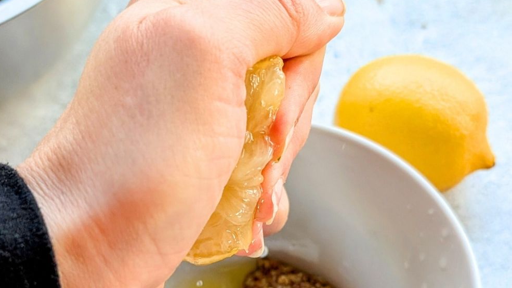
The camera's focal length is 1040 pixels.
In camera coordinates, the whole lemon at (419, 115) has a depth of 0.46m.
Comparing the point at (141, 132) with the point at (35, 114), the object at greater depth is the point at (35, 114).
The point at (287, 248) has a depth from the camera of 0.48m.
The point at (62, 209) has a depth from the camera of 0.32m.
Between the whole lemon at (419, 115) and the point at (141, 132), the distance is 0.18m.
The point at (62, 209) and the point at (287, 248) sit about 0.18m from each other.
